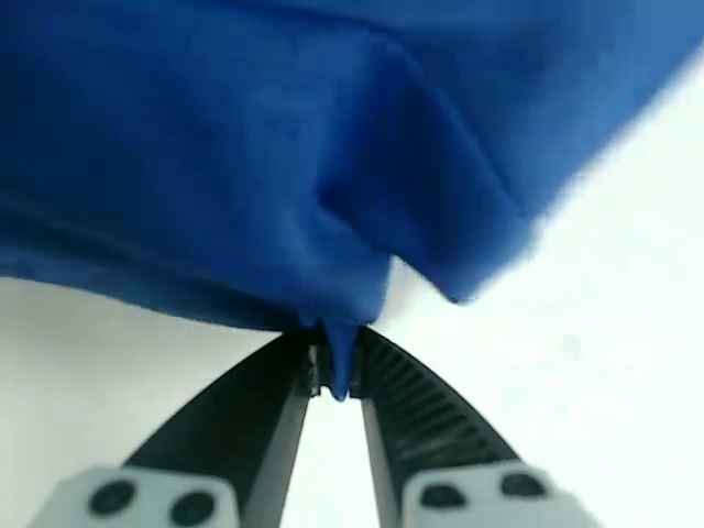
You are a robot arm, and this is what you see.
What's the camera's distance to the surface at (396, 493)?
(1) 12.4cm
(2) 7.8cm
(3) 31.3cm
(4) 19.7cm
(2)
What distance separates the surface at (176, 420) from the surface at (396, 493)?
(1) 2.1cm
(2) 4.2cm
(2)
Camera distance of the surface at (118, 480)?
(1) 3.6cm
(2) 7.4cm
(2)
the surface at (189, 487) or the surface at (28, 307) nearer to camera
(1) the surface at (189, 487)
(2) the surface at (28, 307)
(1)
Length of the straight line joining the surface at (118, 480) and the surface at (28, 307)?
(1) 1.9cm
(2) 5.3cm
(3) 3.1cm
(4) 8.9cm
(4)
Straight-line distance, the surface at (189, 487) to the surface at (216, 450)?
1.2cm.
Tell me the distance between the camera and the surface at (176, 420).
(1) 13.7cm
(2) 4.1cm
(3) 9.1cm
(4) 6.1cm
(3)
